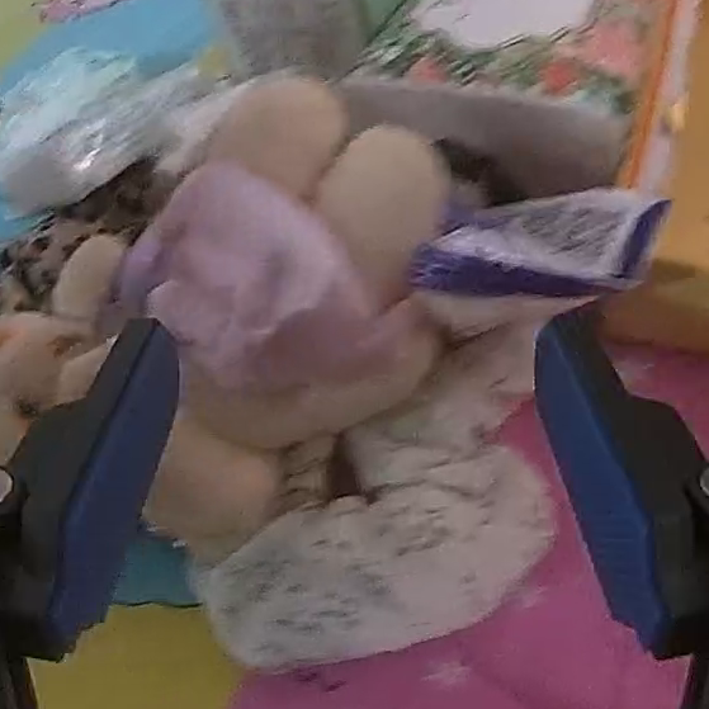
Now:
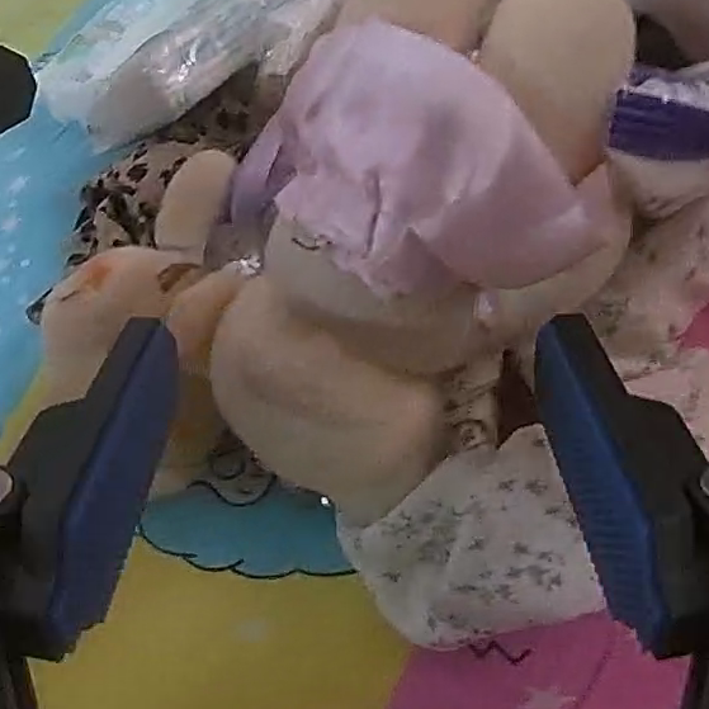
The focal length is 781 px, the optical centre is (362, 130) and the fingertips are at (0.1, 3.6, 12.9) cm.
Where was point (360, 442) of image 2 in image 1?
[210, 498]
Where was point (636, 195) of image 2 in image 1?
[439, 323]
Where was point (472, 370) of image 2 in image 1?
[307, 447]
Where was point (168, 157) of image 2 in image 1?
[70, 233]
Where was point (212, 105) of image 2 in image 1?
[112, 189]
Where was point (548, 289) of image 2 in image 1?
[364, 391]
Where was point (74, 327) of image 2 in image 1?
out of view
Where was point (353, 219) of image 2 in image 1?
[206, 323]
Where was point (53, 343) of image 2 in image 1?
out of view
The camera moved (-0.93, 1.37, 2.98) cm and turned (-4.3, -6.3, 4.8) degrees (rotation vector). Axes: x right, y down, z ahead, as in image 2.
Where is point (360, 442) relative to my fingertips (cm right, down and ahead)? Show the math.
Same point in image 1: (210, 498)
Lens distortion: too large to triangulate
Depth ≈ 12.6 cm
Right of the camera ≈ 0.0 cm
Down from the camera ≈ 5.3 cm
From the fingertips = (right, down, depth) − fingertips = (0.0, 5.3, 12.6) − (0.1, 3.6, 12.9) = (-0.1, 1.7, -0.3) cm
Between the fingers? maybe
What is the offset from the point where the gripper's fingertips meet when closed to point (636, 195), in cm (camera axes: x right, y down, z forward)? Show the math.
Same point in image 1: (439, 323)
Lens distortion: too large to triangulate
Depth ≈ 11.7 cm
Right of the camera ≈ 4.3 cm
Down from the camera ≈ 1.0 cm
From the fingertips = (right, down, depth) − fingertips = (4.3, 1.0, 11.7) − (0.1, 3.6, 12.9) = (4.2, -2.6, -1.2) cm
Between the fingers? no
